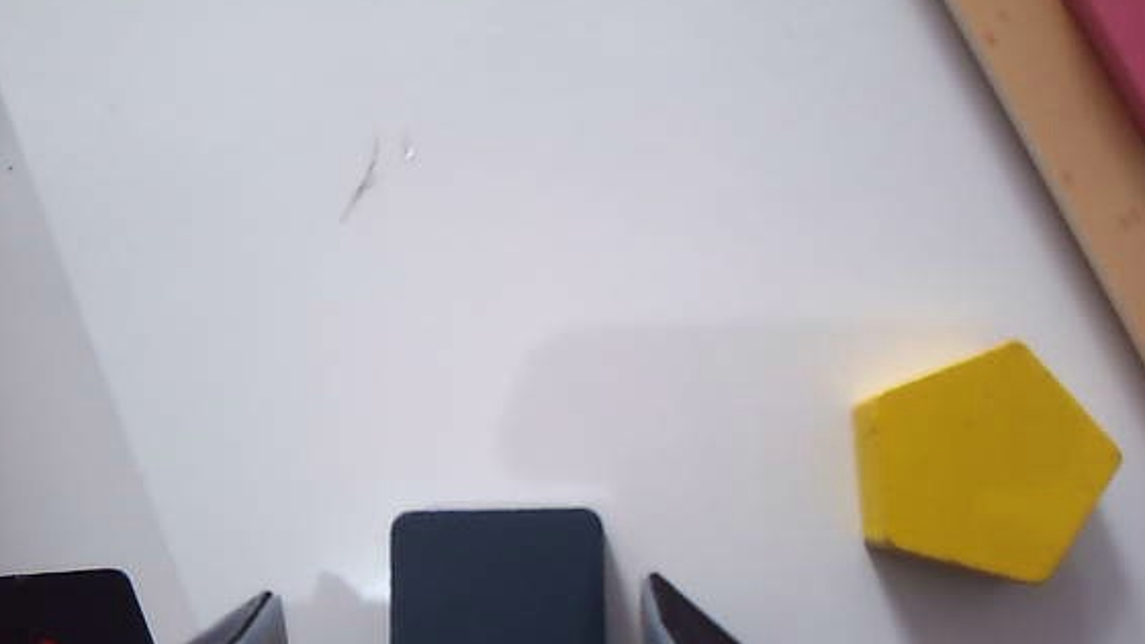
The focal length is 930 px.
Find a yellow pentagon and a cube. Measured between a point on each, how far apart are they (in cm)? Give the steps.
Yellow pentagon: at (984, 463), depth: about 13.5 cm
Cube: at (497, 616), depth: about 13.8 cm
Offset across the image: about 7.4 cm
Depth offset = 13.8 - 13.5 = 0.3 cm
Distance = sqrt(offset across the image^2 + depth offset^2) = sqrt(7.4^2 + 0.3^2) = 7.4 cm
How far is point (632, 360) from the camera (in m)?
0.152
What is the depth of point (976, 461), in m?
0.135
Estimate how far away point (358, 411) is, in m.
0.156
